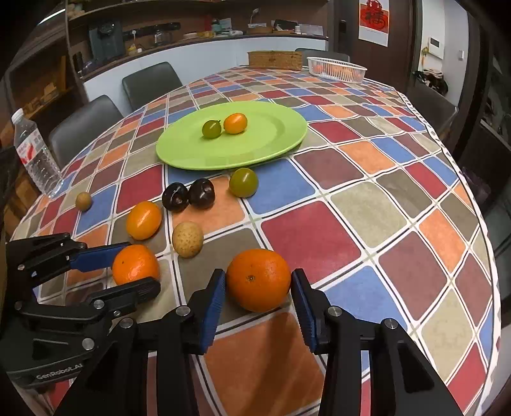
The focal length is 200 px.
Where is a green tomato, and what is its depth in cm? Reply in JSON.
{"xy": [243, 182], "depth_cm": 17.8}
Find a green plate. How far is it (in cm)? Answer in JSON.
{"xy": [275, 127], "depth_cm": 27.2}
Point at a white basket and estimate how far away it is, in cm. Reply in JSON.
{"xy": [327, 68], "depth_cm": 56.6}
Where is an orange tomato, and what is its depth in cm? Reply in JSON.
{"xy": [235, 123], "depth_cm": 25.1}
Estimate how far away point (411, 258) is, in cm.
13.8
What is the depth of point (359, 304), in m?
0.121
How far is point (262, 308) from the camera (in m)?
0.108
